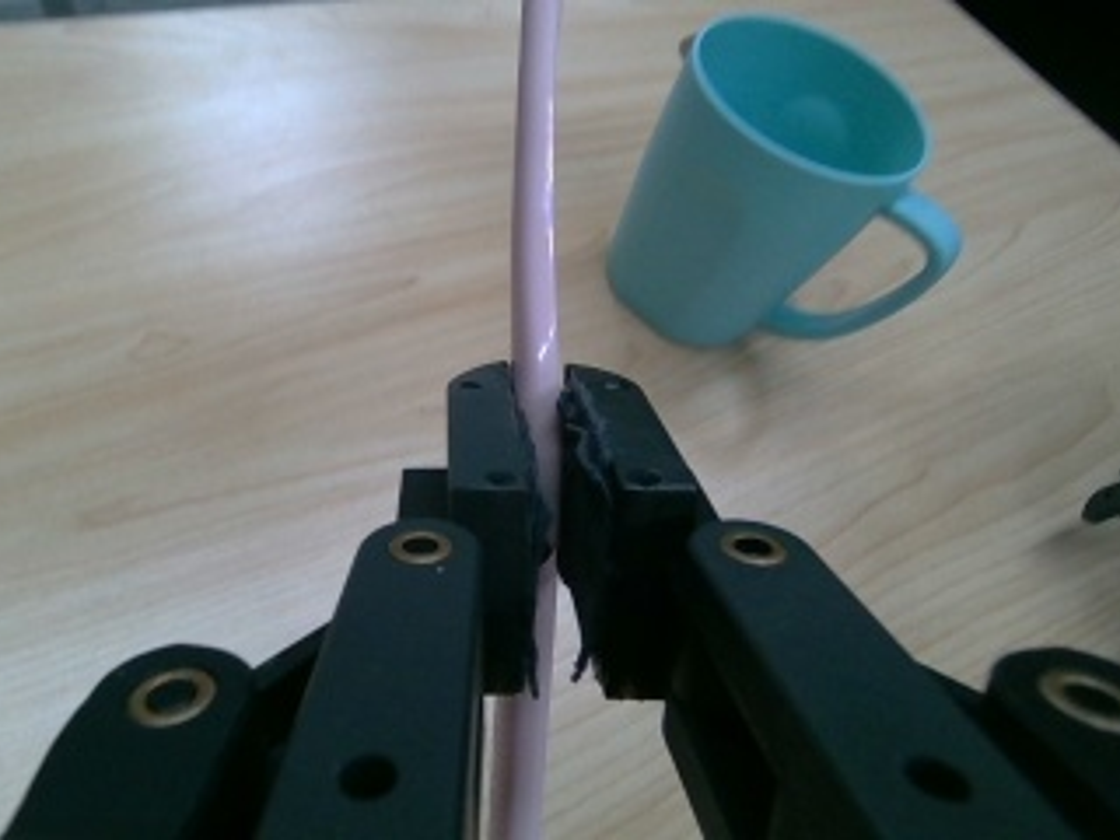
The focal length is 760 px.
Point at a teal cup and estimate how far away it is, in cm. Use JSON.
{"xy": [768, 201], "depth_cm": 24.5}
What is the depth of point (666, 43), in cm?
44.2
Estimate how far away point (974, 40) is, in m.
0.532
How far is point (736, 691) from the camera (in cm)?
6.3
